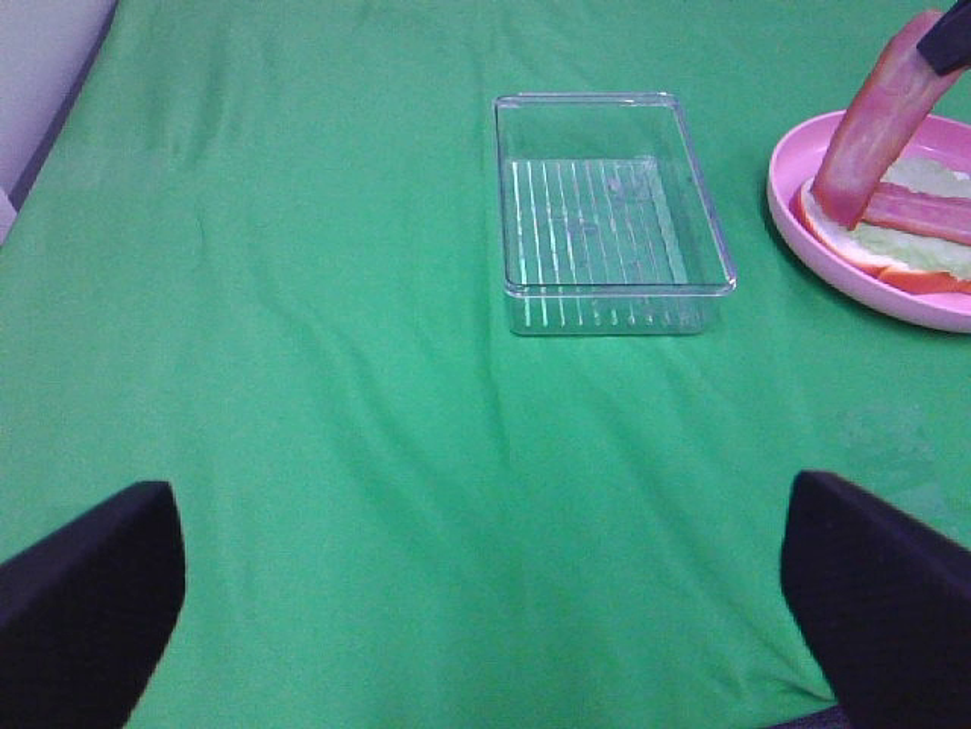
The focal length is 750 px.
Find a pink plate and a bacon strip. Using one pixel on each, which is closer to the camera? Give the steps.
Pink plate: pixel (942, 137), depth ≈ 56.1 cm
Bacon strip: pixel (901, 90), depth ≈ 43.6 cm
Depths: 43.6 < 56.1
Answer: bacon strip
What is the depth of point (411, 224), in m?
0.519
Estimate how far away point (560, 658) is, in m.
0.340
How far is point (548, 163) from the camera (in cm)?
56.6
